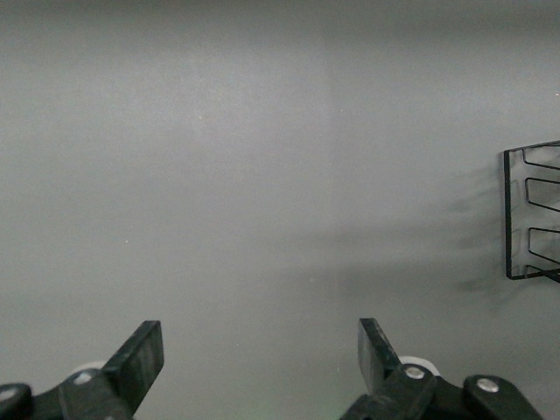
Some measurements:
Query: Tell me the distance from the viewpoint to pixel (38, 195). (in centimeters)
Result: 57.4 centimeters.
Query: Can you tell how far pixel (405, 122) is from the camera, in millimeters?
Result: 549 millimeters.
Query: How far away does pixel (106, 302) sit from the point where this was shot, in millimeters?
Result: 608 millimeters.
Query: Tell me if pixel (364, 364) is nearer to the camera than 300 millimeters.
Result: Yes.
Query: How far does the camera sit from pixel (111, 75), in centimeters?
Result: 53.9 centimeters.
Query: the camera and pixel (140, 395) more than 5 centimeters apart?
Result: Yes.
